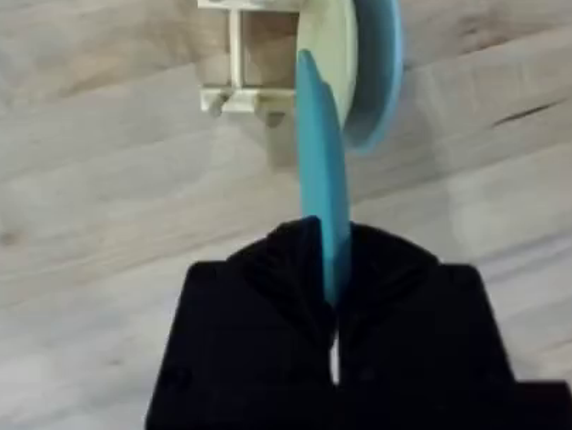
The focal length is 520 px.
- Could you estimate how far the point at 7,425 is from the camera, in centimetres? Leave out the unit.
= 45.9
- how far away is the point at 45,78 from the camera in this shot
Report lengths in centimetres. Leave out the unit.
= 36.3
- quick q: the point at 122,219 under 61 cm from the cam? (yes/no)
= Yes.
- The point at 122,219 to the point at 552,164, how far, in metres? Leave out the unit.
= 0.346
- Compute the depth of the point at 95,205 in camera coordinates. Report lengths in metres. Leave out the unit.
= 0.397
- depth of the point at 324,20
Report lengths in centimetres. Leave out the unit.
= 29.2
